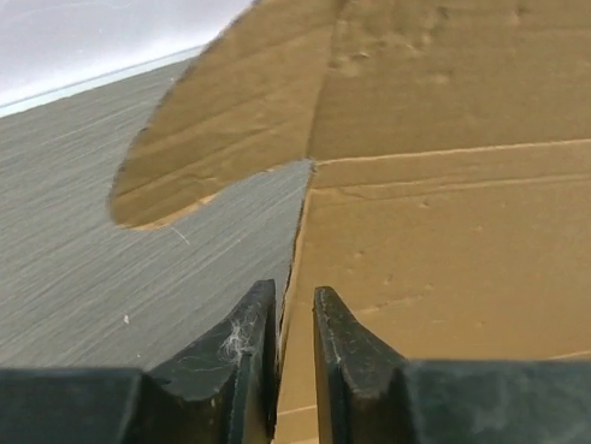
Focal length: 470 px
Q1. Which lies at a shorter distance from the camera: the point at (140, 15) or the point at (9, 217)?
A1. the point at (9, 217)

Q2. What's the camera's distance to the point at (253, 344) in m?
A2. about 0.093 m

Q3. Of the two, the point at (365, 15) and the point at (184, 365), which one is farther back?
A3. the point at (365, 15)

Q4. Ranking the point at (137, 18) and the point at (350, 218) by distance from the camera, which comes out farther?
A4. the point at (137, 18)

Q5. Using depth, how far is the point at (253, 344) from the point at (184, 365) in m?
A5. about 0.016 m

